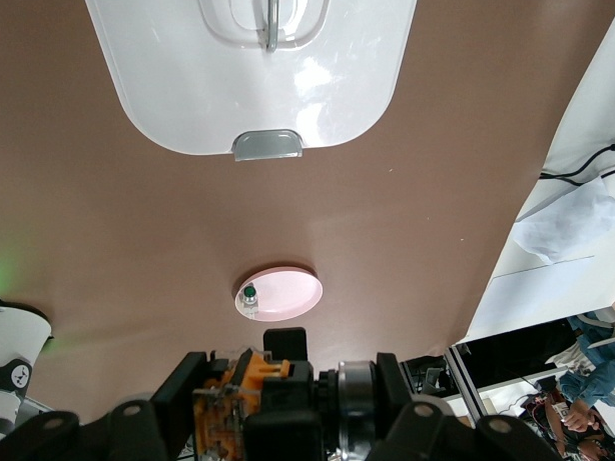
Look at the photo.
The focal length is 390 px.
> Is it more than 0.33 m from the camera to the spot at pixel (118, 207)? Yes or no?
Yes.
> Which is at a greater distance from the camera, the spot at pixel (117, 250) or the spot at pixel (507, 313)?
spot at pixel (507, 313)
> How far is the spot at pixel (389, 52) away from the spot at pixel (118, 207)? Answer in m. Digits only.
0.439
> What's the distance from my viewpoint to the spot at pixel (389, 52)? Answer in m. Digits only.
0.321
> Along the viewing direction, how far away is the spot at pixel (476, 73)? Answer in m. Digits only.
0.520
> the depth at the spot at pixel (29, 208)? Answer in m. Digits only.
0.539
> Can you measure the spot at pixel (29, 208) to the spot at pixel (476, 73)? Answer in m. Digits only.
0.639
> Estimate depth: the spot at pixel (124, 308). Answer in m. Digits only.
0.748
